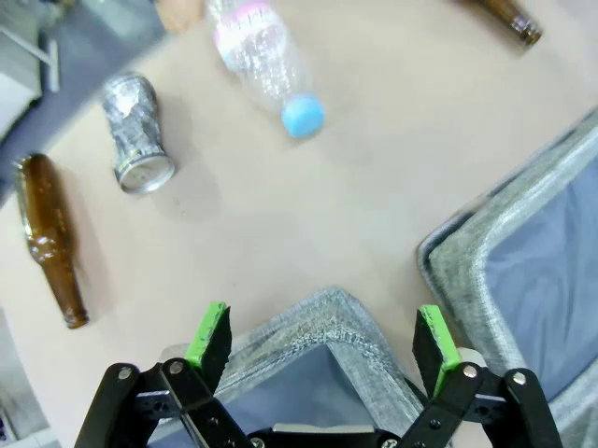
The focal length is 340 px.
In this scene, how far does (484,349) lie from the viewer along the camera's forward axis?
17.1 cm

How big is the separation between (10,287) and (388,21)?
0.547 m

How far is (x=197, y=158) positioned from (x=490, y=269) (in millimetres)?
266

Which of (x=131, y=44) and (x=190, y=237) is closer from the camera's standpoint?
(x=190, y=237)

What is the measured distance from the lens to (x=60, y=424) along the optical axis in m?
0.293

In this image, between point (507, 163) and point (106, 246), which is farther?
point (106, 246)

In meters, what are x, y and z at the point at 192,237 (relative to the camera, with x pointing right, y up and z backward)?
(-0.092, -0.007, -0.286)

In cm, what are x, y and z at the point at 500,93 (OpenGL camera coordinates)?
(18.3, 12.3, -25.4)

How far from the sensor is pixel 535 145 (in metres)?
0.244

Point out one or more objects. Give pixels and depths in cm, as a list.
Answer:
- grey woven-fabric basket signed BOTTLE (350,327): 16.0 cm
- blue cap (303,116): 24.2 cm

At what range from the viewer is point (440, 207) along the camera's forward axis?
25.4 cm

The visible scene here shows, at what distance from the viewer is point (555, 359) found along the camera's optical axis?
0.215 meters

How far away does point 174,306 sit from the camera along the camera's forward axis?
28.3 cm

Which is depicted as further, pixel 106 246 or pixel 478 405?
pixel 106 246

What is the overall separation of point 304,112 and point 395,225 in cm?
11.2

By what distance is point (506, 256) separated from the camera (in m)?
0.233

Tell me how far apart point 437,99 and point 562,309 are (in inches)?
8.37

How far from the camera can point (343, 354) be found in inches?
5.99
